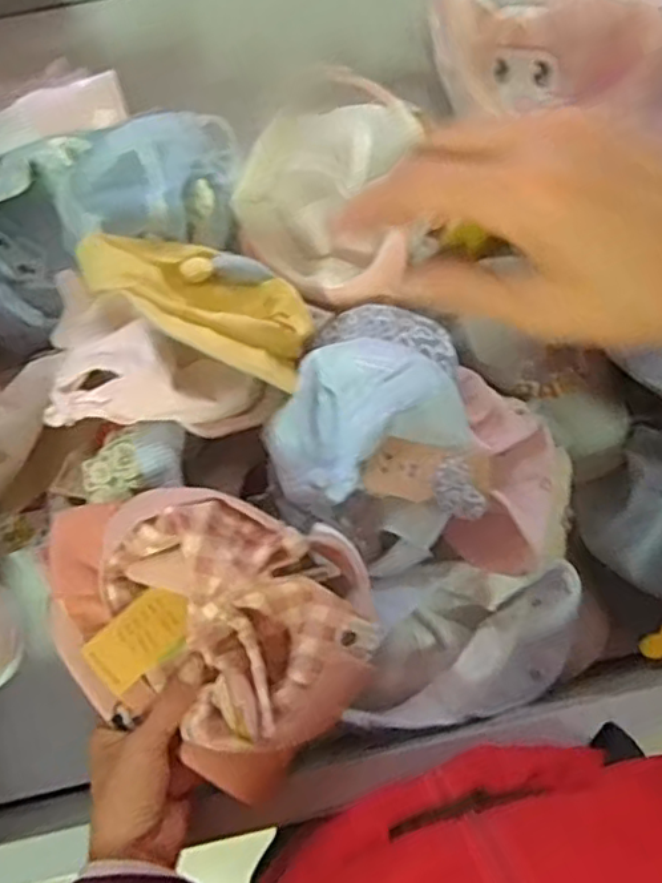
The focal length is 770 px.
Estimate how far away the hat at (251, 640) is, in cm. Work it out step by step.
Endpoints: (53, 634), (378, 634)
Physical span ≈ 19.3 cm
Span in pixels = 378 − 53 = 325 px
Depth = focal length × physical span / span in pixels = 770 × 19.3 / 325 = 45.7 cm
